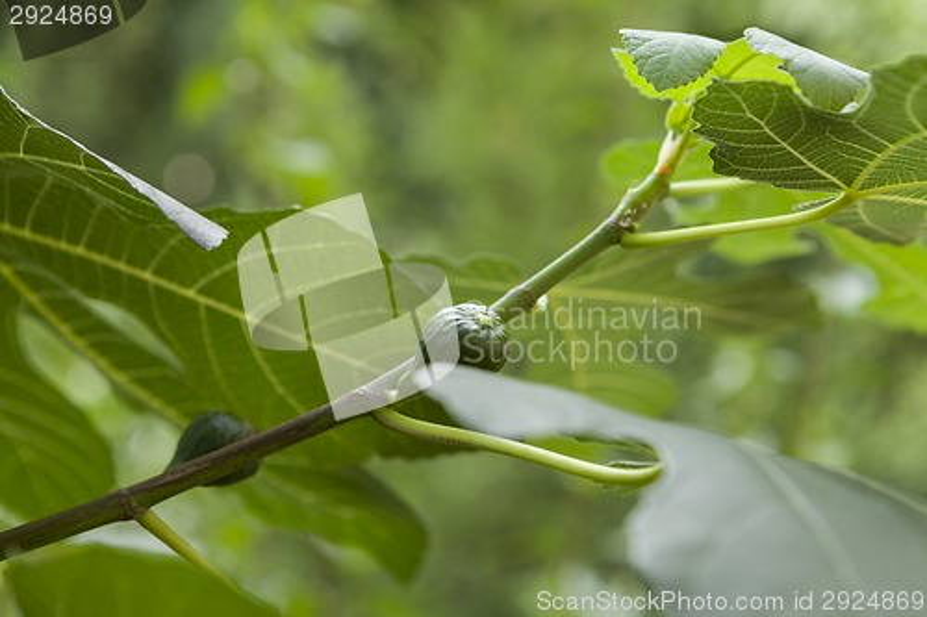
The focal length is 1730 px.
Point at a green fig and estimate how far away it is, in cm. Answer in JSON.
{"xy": [214, 440], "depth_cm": 47.1}
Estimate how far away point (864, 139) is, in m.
0.439
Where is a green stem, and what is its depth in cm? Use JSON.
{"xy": [518, 449], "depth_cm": 43.3}
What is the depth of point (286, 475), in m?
0.589
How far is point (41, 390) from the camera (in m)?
0.589
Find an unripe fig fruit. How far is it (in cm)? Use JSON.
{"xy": [473, 334], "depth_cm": 44.2}
